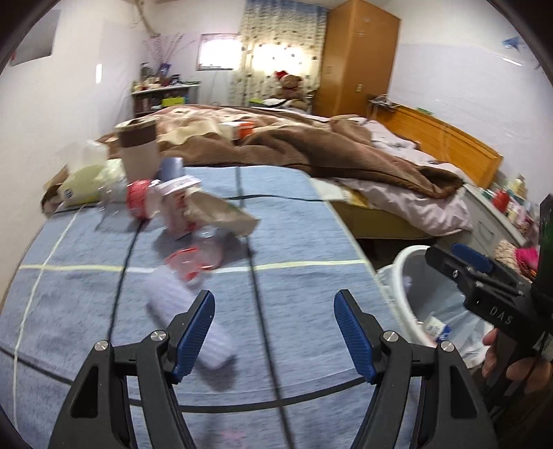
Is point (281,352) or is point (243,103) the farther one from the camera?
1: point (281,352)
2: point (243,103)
2: point (243,103)
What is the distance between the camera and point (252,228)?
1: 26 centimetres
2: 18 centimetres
1: 26 centimetres
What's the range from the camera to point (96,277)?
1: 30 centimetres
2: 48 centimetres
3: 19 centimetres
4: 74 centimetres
3: 19 centimetres
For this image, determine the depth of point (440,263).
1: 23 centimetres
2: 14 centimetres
2: 14 centimetres
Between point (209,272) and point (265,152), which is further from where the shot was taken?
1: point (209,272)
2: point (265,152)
2: point (265,152)
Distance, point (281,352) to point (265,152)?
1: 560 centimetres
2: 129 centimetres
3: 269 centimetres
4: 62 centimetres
4: 62 centimetres
